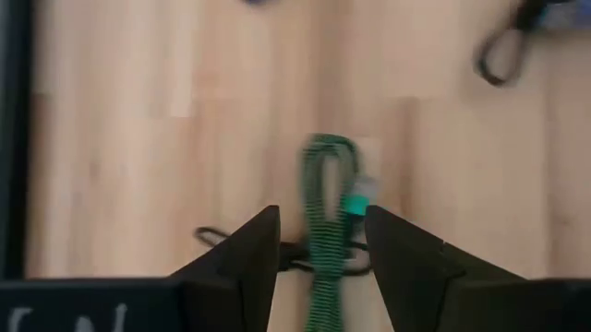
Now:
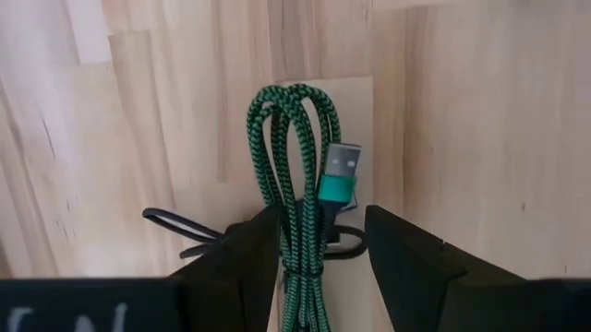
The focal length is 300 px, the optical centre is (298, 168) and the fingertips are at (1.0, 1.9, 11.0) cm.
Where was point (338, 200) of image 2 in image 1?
[357, 213]
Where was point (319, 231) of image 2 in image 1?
[341, 239]
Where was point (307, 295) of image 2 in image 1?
[326, 299]
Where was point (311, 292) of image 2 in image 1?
[329, 296]
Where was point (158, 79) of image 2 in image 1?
[226, 133]
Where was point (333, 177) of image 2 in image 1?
[355, 196]
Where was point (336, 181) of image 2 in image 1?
[357, 199]
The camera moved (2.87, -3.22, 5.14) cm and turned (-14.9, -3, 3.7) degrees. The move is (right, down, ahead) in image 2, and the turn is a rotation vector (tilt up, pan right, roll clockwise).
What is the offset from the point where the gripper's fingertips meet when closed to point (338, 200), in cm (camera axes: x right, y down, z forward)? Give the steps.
Same point in image 1: (357, 213)
Lens distortion: small
With the camera's turn undone = (357, 213) rotated by (14.9, 3, -3.7) degrees = (374, 130)
Disparity in y = 130 − 200 = -70 px
Pixels from centre = 130 − 168 = -38 px
Depth = (focal length × move down − pixels from centre × move ahead) ÷ disparity = (300 × (-3.22) − (-38) × 5.14) ÷ (-70) = (-966 − (-195.32)) ÷ (-70) = -770.68 ÷ (-70) = 11.0 cm
Right of the camera = (x − centre x) × depth ÷ focal length = (338 − 298) × 11.0 ÷ 300 = 1.5 cm
Down from the camera = (y − centre y) × depth ÷ focal length = (200 − 168) × 11.0 ÷ 300 = 1.2 cm
Offset = (right, down, depth) − fingertips = (1.5, 1.2, 11.0) − (1.0, 1.9, 11.0) = (0.5, -0.7, 0.0) cm
Between the fingers? yes
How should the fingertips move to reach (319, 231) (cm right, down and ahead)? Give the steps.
Same point in image 1: (341, 239)
Lens distortion: small
With the camera's turn undone = (341, 239) rotated by (14.9, 3, -3.7) degrees = (358, 157)
Disparity in y = 157 − 231 = -74 px
Pixels from centre = 157 − 168 = -11 px
Depth = (focal length × move down − pixels from centre × move ahead) ÷ disparity = (300 × (-3.22) − (-11) × 5.14) ÷ (-74) = (-966 − (-56.54)) ÷ (-74) = -909.46 ÷ (-74) = 12.3 cm
Right of the camera = (x − centre x) × depth ÷ focal length = (319 − 298) × 12.3 ÷ 300 = 0.9 cm
Down from the camera = (y − centre y) × depth ÷ focal length = (231 − 168) × 12.3 ÷ 300 = 2.6 cm
Offset = (right, down, depth) − fingertips = (0.9, 2.6, 12.3) − (1.0, 1.9, 11.0) = (-0.1, 0.7, 1.3) cm
Between the fingers? maybe
